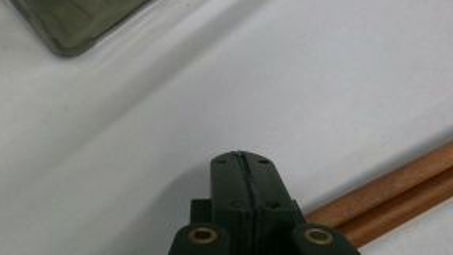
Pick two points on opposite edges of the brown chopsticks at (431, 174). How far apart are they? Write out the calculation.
Real size ≈ 1.5 cm
Opposite edges: (423, 157), (444, 199)
Size in pixels = √((444 - 423)² + (199 - 157)²) = 47 px
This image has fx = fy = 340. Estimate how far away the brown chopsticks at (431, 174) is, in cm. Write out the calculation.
Depth = focal length · real size / size in pixels = 340 · 1.5 / 47 = 10.9 cm
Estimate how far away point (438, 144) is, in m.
0.12
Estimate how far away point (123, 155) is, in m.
0.12
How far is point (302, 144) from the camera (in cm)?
11.9
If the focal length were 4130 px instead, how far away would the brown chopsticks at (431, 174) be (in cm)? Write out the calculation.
Depth = focal length · real size / size in pixels = 4130 · 1.5 / 47 = 131.8 cm
